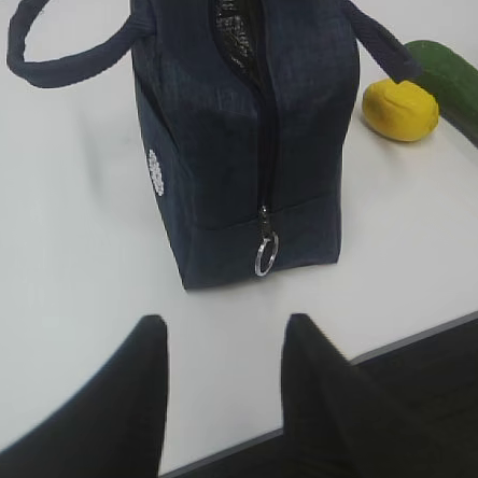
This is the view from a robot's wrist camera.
Tell me how far the end effector's fingertips are from the handle strap at (76, 68). [mm] Number only.

191

How much more must the gripper move forward for its fingers to be level with the lunch bag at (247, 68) (mm)? Number only.

160

Vertical misalignment, gripper frame, to the lunch bag: how much and which way (mm)? Number only. Use signs: + is down.

-46

